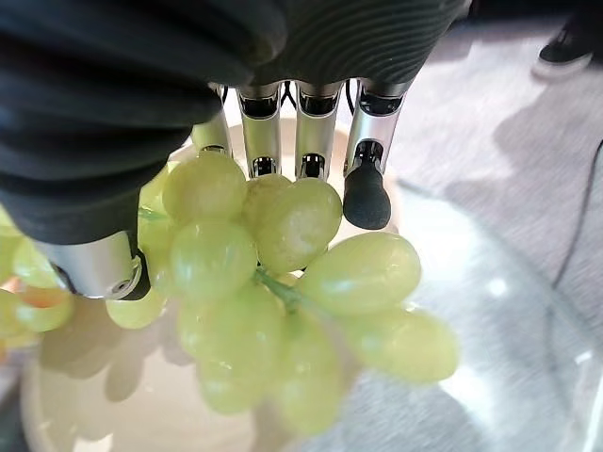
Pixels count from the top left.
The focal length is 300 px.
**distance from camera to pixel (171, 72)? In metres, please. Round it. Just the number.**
0.05

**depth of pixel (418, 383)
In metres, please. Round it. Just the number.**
0.11

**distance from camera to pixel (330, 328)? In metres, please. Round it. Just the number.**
0.10

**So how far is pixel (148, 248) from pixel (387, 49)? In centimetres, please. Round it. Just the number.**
9

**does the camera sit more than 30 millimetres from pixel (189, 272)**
yes

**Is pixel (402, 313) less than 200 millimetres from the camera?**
yes

